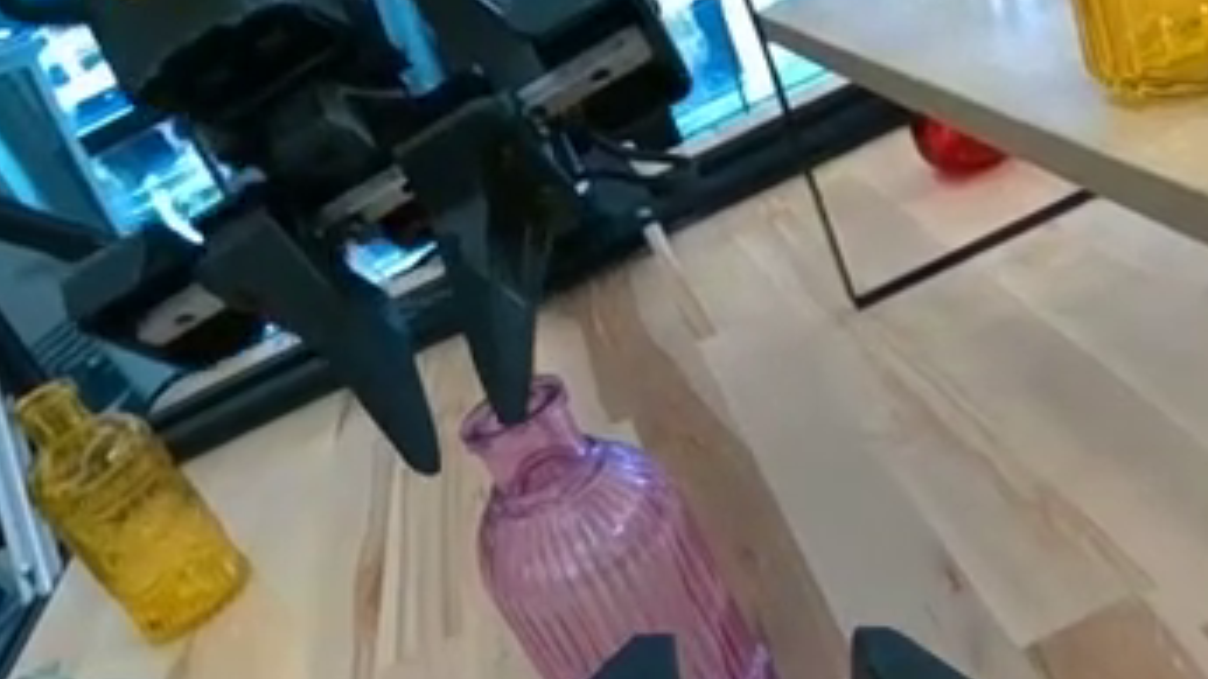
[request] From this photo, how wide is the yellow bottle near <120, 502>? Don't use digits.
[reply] six centimetres
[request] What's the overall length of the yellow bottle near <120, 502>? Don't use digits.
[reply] thirteen centimetres
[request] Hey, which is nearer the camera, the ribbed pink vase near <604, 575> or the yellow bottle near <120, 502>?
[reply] the ribbed pink vase
